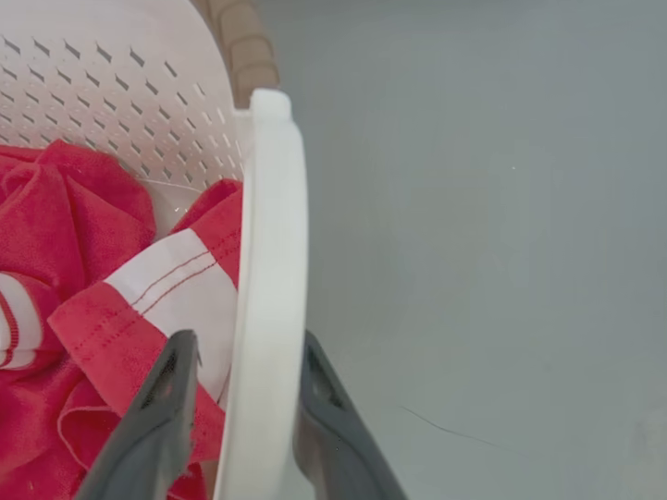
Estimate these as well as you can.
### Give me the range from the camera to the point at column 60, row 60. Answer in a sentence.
That's 0.133 meters.

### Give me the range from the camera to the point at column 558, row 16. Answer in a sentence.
That's 0.248 meters.

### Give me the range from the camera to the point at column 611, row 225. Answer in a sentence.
That's 0.248 meters.

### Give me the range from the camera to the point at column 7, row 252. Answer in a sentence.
That's 0.136 meters.

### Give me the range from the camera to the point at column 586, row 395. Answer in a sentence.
That's 0.236 meters.

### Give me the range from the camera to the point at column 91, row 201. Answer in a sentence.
That's 0.161 meters.

